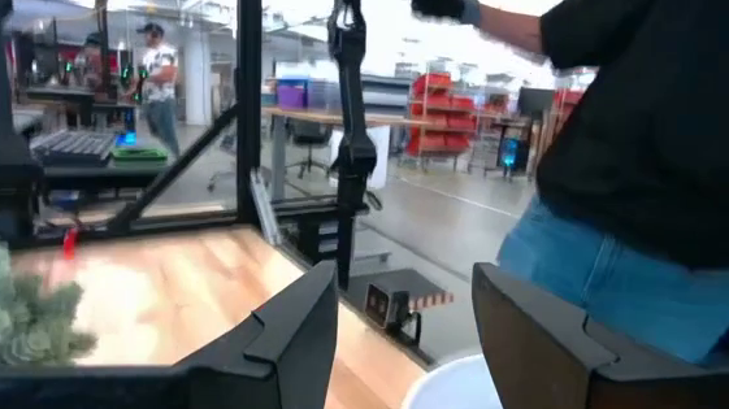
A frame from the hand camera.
Q: Which is closer to the camera if you compare the spot at [191, 209] and the person at [658, 164]?
A: The person at [658, 164].
Q: Estimate how far from the lens the spot at [490, 251] is.
A: 3457 mm.
Q: Are the camera and the spot at [398, 401] separated by more than 200 mm?
A: Yes.
